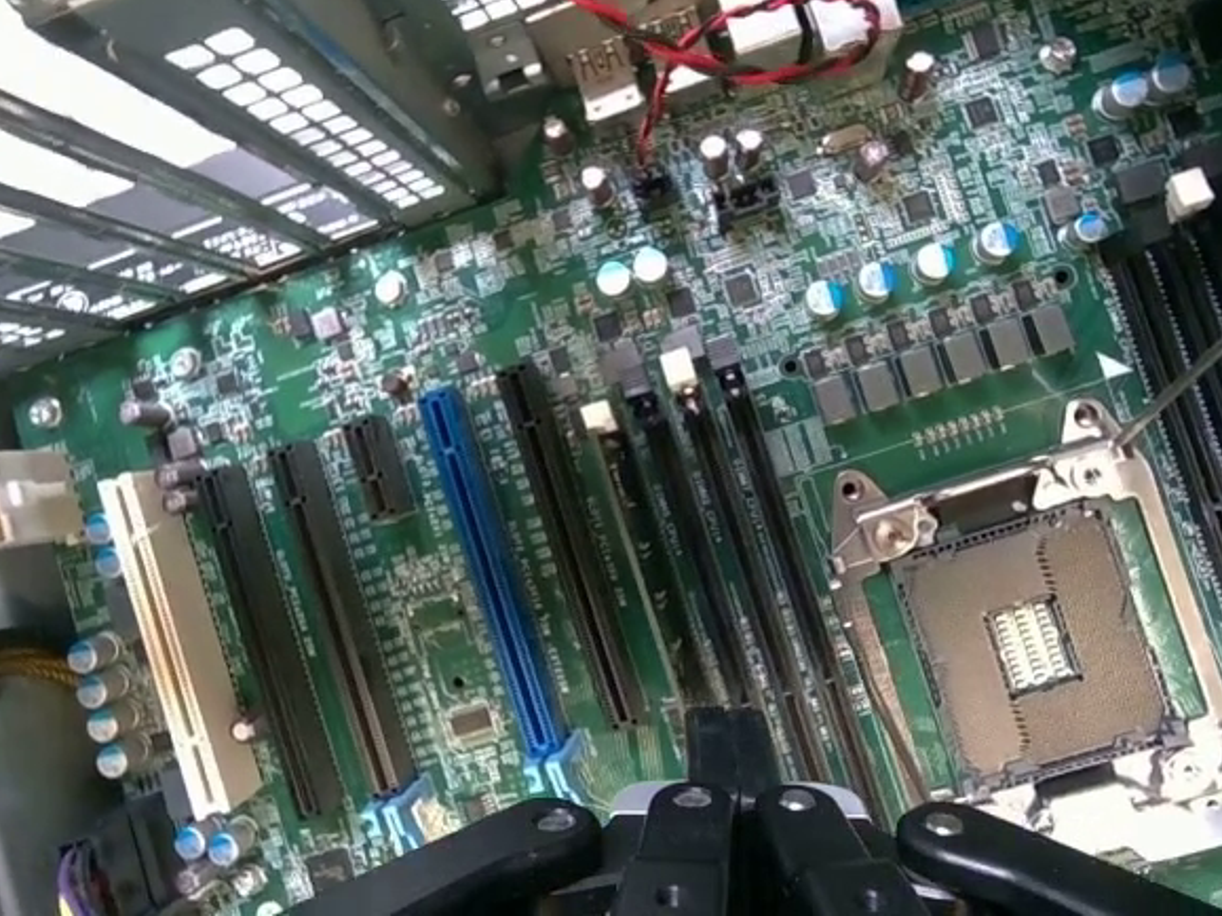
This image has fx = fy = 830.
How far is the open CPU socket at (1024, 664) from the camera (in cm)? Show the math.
Actual size ~ 7.7 cm
Opposite edges: (882, 714), (1197, 605)
Apparent size = sqrt((1197 - 882)**2 + (714 - 605)**2) = 333 px
Depth = focal length * actual size / apparent size = 830 * 7.7 / 333 = 19.2 cm
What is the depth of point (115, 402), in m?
0.218
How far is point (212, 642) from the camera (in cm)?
21.0
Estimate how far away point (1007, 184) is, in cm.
19.6
